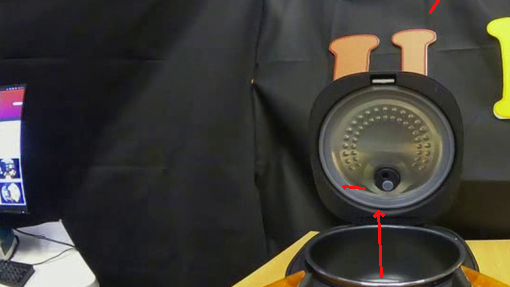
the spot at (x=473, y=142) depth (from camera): 54.7 cm
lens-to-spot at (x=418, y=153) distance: 37.3 cm
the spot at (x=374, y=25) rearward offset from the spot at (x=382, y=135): 36.1 cm
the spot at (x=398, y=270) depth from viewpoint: 34.6 cm
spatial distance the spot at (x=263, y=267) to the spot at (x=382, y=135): 42.7 cm
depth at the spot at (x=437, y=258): 30.3 cm
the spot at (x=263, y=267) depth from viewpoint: 61.4 cm
